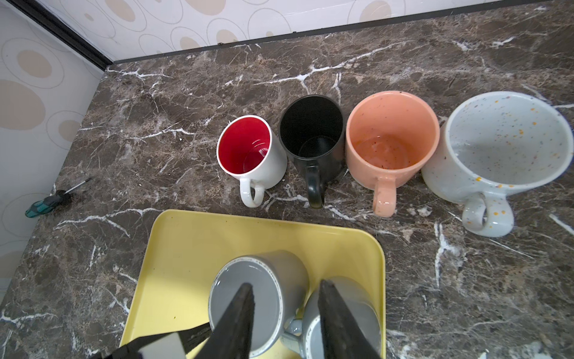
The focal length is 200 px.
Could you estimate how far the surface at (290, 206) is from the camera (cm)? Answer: 31.6
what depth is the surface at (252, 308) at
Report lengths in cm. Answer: 8.9
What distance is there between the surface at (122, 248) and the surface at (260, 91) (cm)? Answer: 39.0
